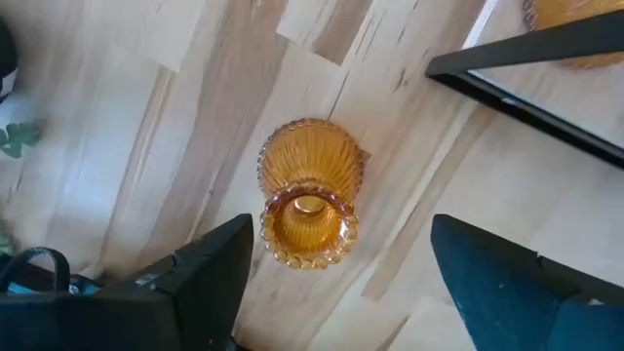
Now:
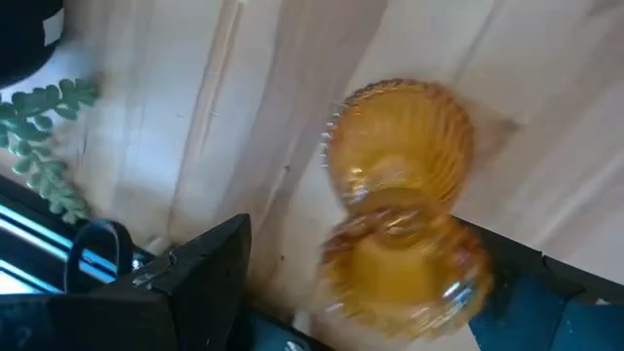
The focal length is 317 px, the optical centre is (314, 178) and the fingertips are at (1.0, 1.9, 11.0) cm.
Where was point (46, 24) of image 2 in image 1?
[4, 80]
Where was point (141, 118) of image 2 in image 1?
[82, 157]
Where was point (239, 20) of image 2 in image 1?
[172, 83]
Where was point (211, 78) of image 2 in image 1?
[148, 123]
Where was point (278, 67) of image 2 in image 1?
[202, 117]
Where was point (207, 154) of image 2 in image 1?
[142, 186]
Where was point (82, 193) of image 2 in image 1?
[9, 229]
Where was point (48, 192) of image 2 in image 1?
out of view
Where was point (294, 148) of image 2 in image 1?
[216, 177]
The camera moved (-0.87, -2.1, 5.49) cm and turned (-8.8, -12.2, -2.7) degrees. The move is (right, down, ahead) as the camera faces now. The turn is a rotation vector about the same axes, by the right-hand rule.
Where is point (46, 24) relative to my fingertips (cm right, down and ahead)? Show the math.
Same point in image 1: (4, 80)
Lens distortion: small
With the camera's turn undone = (4, 80) rotated by (8.8, 12.2, 2.7) degrees = (107, 33)
Disparity in x = 107 - 46 = 61 px
Pixels from centre = 107 - 314 = -207 px
Depth = (focal length * move right - pixels from centre * move ahead) / disparity = (317 * (-0.87) - (-207) * 5.49) / 61 = (-275.79 - (-1136.43)) / 61 = 860.64 / 61 = 14.1 cm
Right of the camera ≈ -12.1 cm
Down from the camera ≈ -7.0 cm
From the fingertips = (right, down, depth) - fingertips = (-12.1, -7.0, 14.1) - (1.0, 1.9, 11.0) = (-13.1, -8.9, 3.1) cm
Between the fingers? no
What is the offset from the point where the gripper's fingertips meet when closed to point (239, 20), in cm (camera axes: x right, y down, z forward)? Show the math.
Same point in image 1: (172, 83)
Lens distortion: small
With the camera's turn undone = (172, 83) rotated by (8.8, 12.2, 2.7) degrees = (247, 30)
Disparity in y = 30 - 20 = 10 px
Pixels from centre = 30 - 178 = -148 px
Depth = (focal length * move down - pixels from centre * move ahead) / disparity = (317 * (-2.1) - (-148) * 5.49) / 10 = (-665.7 - (-812.52)) / 10 = 146.82 / 10 = 14.7 cm
Right of the camera = (x - centre x) * depth / focal length = (239 - 314) * 14.7 / 317 = -3.5 cm
Down from the camera = (y - centre y) * depth / focal length = (20 - 178) * 14.7 / 317 = -7.3 cm
From the fingertips = (right, down, depth) - fingertips = (-3.5, -7.3, 14.7) - (1.0, 1.9, 11.0) = (-4.5, -9.2, 3.7) cm
Between the fingers? no
